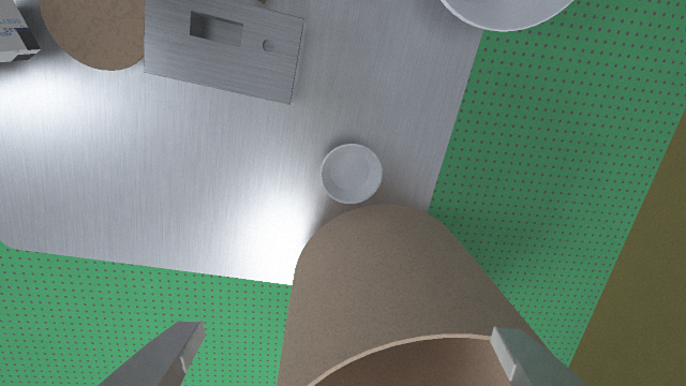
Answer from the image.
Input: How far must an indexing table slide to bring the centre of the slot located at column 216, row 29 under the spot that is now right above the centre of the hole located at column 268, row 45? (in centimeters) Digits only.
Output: 3.9
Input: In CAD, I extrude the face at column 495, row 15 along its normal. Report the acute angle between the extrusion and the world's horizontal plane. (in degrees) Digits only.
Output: 35
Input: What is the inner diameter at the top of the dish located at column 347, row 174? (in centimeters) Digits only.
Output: 5.7
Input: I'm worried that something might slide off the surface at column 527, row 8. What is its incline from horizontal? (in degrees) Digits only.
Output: 58
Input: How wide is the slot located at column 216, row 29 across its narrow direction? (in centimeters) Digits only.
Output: 1.7
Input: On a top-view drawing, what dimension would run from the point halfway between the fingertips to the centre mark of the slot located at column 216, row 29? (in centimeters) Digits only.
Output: 14.3
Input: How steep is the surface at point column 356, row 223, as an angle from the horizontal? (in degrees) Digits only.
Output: 89
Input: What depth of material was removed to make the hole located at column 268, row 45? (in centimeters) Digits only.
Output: 0.7
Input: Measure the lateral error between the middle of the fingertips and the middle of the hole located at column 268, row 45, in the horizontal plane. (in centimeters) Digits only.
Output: 11.5
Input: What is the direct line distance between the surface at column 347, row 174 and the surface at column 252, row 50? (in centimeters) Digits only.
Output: 13.9
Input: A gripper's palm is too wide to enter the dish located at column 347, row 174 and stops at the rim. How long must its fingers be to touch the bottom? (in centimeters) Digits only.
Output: 1.3
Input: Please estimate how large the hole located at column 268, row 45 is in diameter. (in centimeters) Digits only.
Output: 0.9
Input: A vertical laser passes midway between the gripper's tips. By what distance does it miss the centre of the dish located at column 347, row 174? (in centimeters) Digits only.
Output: 2.0
